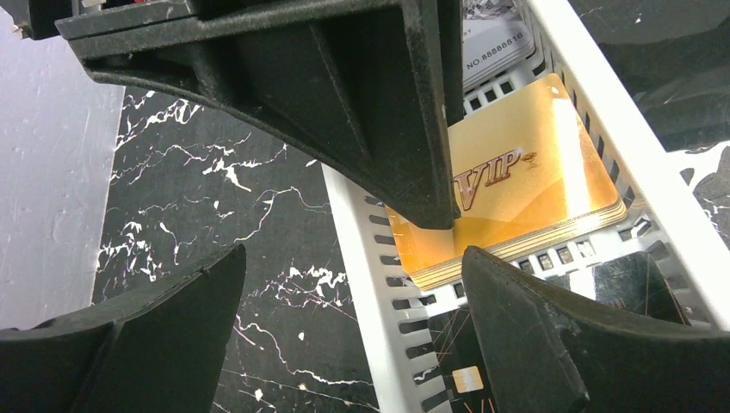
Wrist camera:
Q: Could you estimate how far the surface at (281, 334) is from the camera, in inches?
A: Approximately 8.6 in.
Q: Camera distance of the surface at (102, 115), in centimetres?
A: Approximately 40.0 cm.
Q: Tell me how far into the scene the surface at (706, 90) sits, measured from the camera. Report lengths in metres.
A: Approximately 0.128 m.
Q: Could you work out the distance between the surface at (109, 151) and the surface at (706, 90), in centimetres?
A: Approximately 47.9 cm.
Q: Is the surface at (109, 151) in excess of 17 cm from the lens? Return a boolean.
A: True
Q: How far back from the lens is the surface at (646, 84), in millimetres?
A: Approximately 138 mm.
